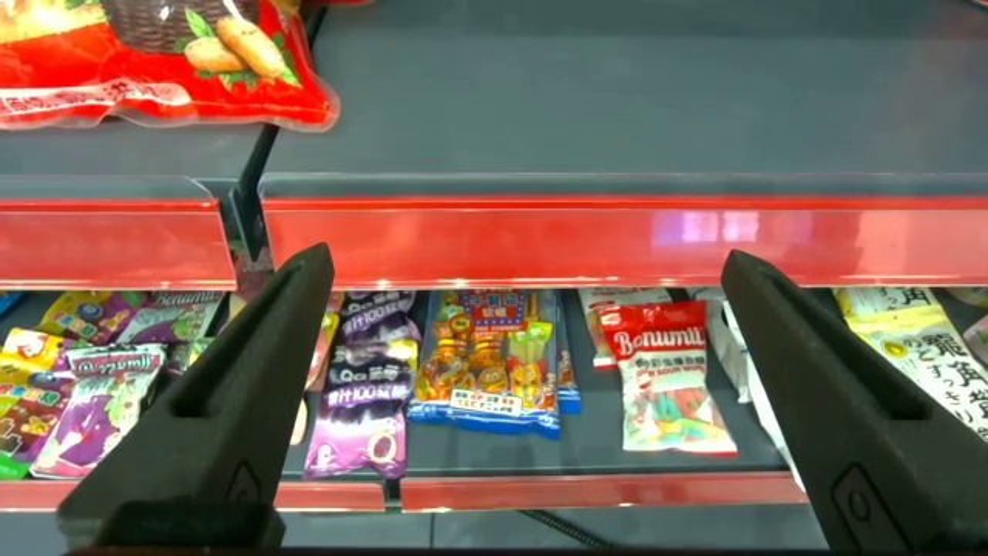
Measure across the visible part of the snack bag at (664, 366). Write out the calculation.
Actual size ≈ 16.5 cm
Edges: (653, 305), (680, 448)
Size in pixels = √((680 - 653)² + (448 - 305)²) = 146 px
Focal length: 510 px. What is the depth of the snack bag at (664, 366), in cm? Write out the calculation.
Distance = focal length × actual size / size in pixels = 510 × 16.5 / 146 = 57.6 cm
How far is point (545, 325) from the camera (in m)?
0.582
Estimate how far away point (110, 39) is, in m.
0.207
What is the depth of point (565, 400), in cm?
54.8
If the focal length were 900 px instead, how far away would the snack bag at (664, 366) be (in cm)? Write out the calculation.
Distance = focal length × actual size / size in pixels = 900 × 16.5 / 146 = 101.7 cm
